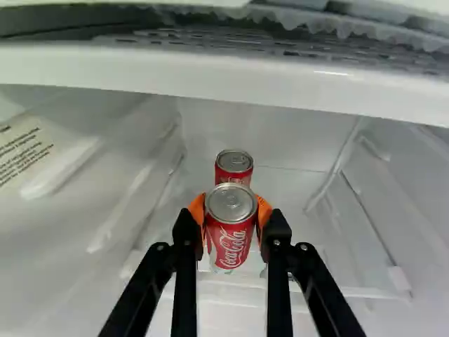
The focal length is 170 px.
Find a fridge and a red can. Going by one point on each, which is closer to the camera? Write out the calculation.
Fridge: at (102, 189), depth ≈ 17.2 cm
Red can: at (231, 203), depth ≈ 14.7 cm
Compare the depths: 14.7 < 17.2
Closer to the camera: red can
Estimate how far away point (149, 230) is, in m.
0.276
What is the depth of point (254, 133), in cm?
37.0
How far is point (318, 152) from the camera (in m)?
0.384
